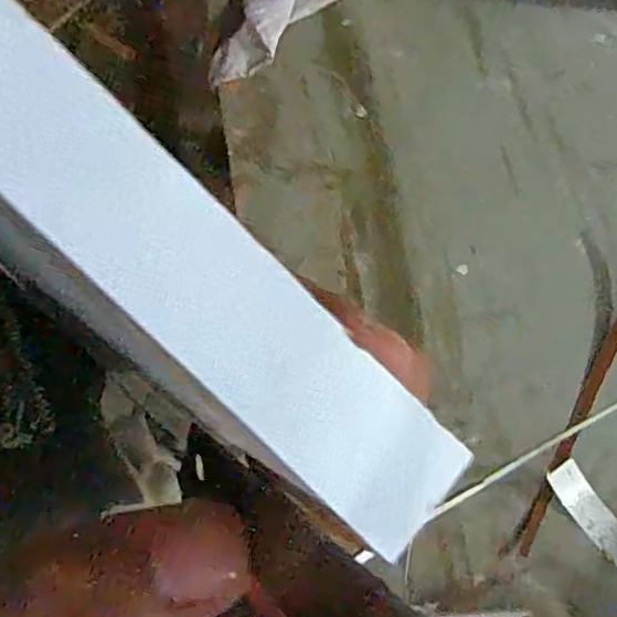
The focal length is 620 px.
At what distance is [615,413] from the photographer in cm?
48.0

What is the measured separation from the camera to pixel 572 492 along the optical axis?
1.478 ft

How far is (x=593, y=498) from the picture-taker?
454mm

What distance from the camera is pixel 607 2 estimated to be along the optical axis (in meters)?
0.603

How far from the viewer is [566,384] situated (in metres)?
0.484

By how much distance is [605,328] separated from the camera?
49.7 cm

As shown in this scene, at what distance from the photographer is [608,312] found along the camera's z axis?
1.624 feet

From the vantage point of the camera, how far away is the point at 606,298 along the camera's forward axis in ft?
1.611

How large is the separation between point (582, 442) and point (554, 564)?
0.100 metres

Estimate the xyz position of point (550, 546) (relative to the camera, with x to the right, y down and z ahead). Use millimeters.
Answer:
(182, 182, 444)

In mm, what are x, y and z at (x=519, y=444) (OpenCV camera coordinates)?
(165, 108, 468)

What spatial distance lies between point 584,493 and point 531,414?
0.073 metres

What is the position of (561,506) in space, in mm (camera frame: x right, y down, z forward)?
(192, 152, 449)

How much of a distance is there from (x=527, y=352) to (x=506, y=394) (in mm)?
38

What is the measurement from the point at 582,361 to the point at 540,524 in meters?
0.138

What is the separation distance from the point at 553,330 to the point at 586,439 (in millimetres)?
95

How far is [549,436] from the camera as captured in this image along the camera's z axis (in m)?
0.474

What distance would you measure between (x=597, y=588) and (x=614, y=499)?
2.72 inches
